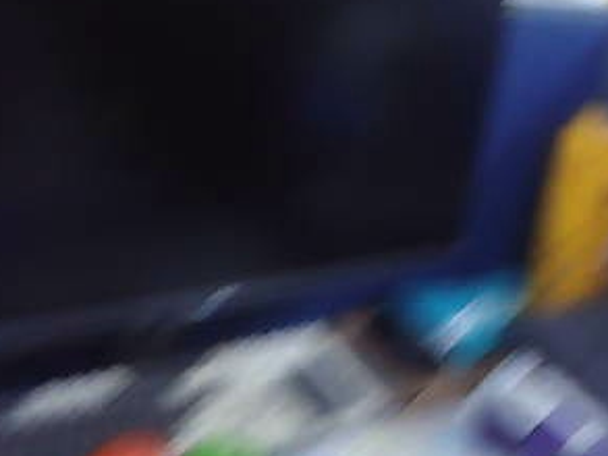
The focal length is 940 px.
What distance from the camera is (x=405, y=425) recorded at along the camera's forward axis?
1010mm

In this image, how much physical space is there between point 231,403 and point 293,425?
66mm

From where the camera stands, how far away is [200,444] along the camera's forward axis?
898 mm

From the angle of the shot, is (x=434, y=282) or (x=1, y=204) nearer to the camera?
(x=1, y=204)

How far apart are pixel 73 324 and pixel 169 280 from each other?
3.26 inches

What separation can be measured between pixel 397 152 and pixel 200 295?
0.759ft

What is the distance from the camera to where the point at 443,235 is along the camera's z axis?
100.1 cm

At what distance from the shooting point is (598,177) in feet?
3.630

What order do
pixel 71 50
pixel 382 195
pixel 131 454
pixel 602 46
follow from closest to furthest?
pixel 71 50 → pixel 131 454 → pixel 382 195 → pixel 602 46

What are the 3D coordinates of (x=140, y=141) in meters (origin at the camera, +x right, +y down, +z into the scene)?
(-0.124, -0.067, 0.745)

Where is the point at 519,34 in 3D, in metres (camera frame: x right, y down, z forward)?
(0.263, -0.238, 1.123)

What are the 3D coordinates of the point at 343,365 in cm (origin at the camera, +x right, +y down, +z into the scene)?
(4.6, 15.8, 108.7)

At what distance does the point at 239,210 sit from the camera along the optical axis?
0.830 meters

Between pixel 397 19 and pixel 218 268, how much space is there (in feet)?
0.895

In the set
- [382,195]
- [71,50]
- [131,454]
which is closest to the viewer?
[71,50]

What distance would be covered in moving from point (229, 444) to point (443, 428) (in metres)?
0.251

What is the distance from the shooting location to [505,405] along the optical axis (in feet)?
3.234

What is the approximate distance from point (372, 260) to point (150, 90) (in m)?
0.320

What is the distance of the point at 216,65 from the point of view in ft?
2.473

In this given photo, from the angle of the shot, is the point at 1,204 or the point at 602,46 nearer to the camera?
the point at 1,204

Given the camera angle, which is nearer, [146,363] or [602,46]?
[146,363]

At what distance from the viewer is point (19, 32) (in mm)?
659

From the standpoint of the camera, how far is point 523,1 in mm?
1114
